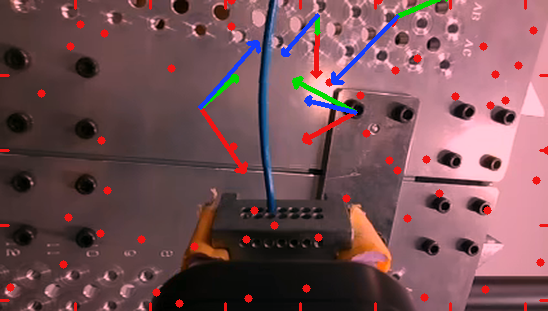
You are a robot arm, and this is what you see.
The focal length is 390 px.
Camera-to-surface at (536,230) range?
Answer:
roughly 12.9 inches
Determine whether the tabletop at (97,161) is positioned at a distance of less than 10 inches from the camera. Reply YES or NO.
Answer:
YES
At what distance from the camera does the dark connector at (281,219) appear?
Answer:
roughly 4.6 inches
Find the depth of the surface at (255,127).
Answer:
roughly 8.5 inches
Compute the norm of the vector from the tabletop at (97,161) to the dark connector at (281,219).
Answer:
roughly 5.2 inches
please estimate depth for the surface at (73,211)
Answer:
roughly 8.3 inches
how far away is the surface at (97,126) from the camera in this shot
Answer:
roughly 7.9 inches
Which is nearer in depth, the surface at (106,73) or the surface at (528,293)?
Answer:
the surface at (106,73)
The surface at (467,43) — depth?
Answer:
roughly 8.9 inches
